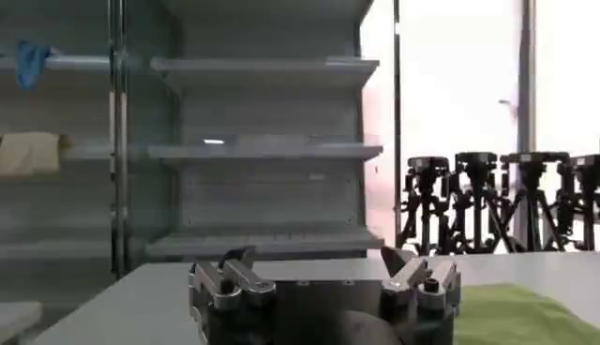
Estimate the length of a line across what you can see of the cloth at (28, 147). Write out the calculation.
Real span: about 15.5 cm
Edge pixels: (28, 132), (30, 175)
Span in pixels = sqrt((30 - 28)^2 + (175 - 132)^2) = 43 px
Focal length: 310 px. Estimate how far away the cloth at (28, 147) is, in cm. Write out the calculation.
Distance from the camera = focal length * real span / span in pixels = 310 * 15.5 / 43 = 111.7 cm
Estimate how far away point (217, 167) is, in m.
1.487
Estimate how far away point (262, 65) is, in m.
1.203
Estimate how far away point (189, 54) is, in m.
1.500
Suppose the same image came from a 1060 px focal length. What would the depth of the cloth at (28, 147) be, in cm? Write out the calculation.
Distance from the camera = focal length * real span / span in pixels = 1060 * 15.5 / 43 = 382.1 cm
